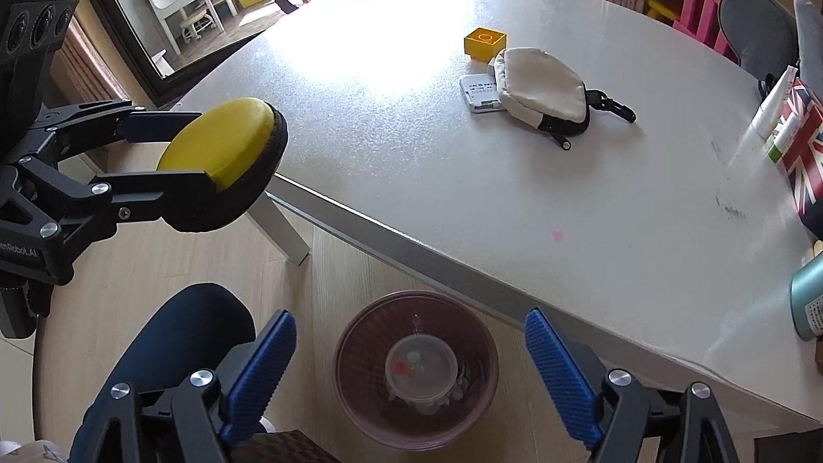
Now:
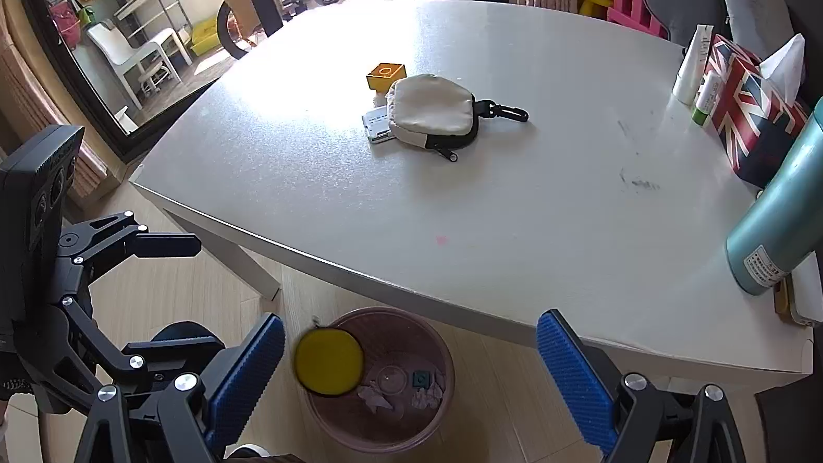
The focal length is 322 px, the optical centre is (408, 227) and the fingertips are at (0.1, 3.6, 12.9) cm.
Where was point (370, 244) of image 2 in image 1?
[477, 228]
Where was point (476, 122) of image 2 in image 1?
[588, 111]
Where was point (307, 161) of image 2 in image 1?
[392, 119]
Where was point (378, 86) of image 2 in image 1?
[476, 52]
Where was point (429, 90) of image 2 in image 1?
[540, 66]
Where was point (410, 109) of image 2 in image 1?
[523, 83]
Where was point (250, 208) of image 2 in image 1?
[319, 164]
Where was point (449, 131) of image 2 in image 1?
[565, 115]
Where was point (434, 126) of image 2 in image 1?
[549, 106]
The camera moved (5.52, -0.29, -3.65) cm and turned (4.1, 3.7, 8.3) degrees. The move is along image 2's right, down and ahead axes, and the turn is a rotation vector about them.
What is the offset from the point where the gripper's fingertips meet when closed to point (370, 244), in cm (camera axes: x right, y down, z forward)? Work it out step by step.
In image 1: (477, 228)
Lens distortion: small
With the camera's turn undone = (477, 228) rotated by (-4.1, -3.7, -8.3) degrees = (457, 242)
Parallax in x = 457 - 370 = 87 px
Pixels from centre = 457 - 408 = 49 px
Depth = (focal length * move right - pixels from centre * move ahead) / parallax = (322 * 5.52 - 49 * (-3.65)) / 87 = (1777.44 - (-178.85)) / 87 = 1956.29 / 87 = 22.5 cm
Right of the camera = (x - centre x) * depth / focal length = (370 - 408) * 22.5 / 322 = -2.7 cm
Down from the camera = (y - centre y) * depth / focal length = (244 - 227) * 22.5 / 322 = 1.2 cm
From the fingertips = (right, down, depth) - fingertips = (-2.7, 1.2, 22.5) - (0.1, 3.6, 12.9) = (-2.8, -2.4, 9.6) cm
Would closing now pinch that exact spot? no
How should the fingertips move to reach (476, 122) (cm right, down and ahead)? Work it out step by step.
In image 1: (588, 111)
Lens distortion: too large to triangulate
Depth by eye ≈ 26.6 cm
Right of the camera ≈ 5.9 cm
Down from the camera ≈ -9.2 cm
From the fingertips = (right, down, depth) - fingertips = (5.9, -9.2, 26.6) - (0.1, 3.6, 12.9) = (5.8, -12.8, 13.7) cm
Would closing now pinch that exact spot? no
